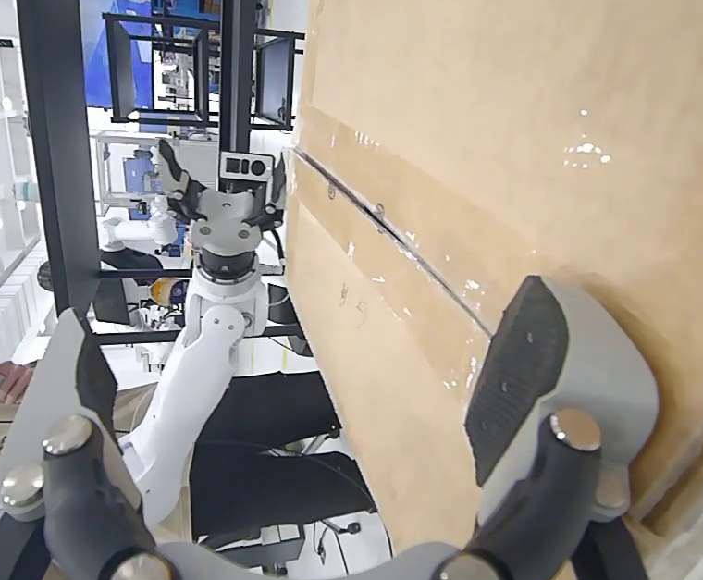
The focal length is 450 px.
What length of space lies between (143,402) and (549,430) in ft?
3.276

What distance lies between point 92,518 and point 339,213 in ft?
0.621

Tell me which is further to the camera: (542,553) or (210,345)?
(210,345)

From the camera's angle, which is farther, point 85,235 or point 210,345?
point 85,235

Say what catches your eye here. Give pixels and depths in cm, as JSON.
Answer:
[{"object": "cardboard box", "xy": [627, 101], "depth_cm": 8.8}]

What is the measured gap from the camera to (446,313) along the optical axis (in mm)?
155

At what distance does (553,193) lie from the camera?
4.25 inches

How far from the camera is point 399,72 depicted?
175 millimetres

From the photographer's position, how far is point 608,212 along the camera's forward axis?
94mm

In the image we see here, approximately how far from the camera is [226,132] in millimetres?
983

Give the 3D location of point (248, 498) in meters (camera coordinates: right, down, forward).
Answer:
(-0.207, 0.419, 0.879)

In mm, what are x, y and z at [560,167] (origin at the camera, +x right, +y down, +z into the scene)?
(49, -27, 106)

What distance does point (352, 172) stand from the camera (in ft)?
0.722

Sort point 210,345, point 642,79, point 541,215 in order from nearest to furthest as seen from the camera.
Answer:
point 642,79 < point 541,215 < point 210,345

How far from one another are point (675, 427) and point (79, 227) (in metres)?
0.978

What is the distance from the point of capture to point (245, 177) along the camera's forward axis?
0.502 meters

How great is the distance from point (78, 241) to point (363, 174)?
82.1cm

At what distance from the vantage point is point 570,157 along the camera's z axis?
0.103 m
